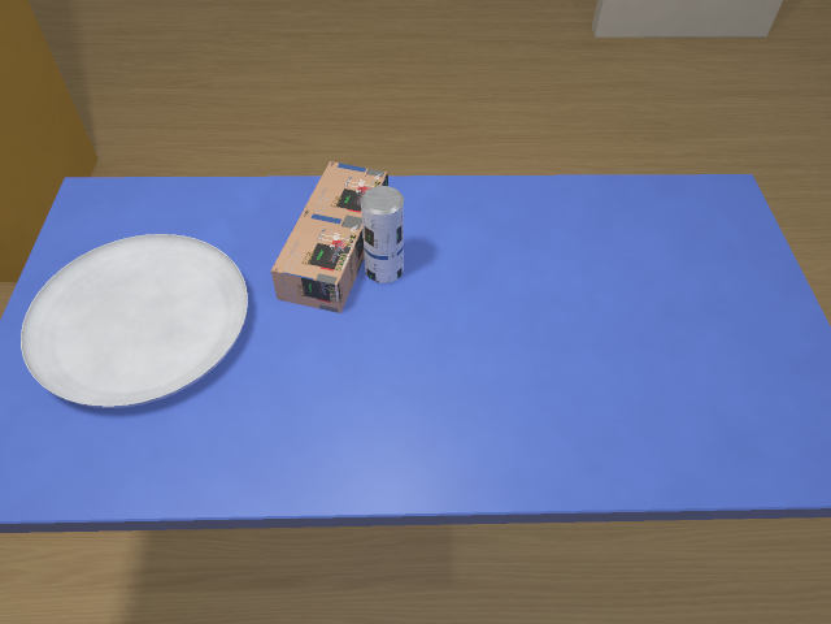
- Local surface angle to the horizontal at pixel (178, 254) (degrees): 23
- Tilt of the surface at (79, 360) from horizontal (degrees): 0
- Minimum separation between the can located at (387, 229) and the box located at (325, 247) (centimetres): 0.7
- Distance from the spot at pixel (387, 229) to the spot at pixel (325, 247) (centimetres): 9.6
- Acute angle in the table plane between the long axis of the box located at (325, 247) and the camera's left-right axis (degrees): 75
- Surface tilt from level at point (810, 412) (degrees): 0
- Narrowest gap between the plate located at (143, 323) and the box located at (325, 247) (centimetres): 3.5
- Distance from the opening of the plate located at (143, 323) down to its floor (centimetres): 2.3
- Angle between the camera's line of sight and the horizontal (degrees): 51
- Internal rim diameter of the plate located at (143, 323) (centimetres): 27.1
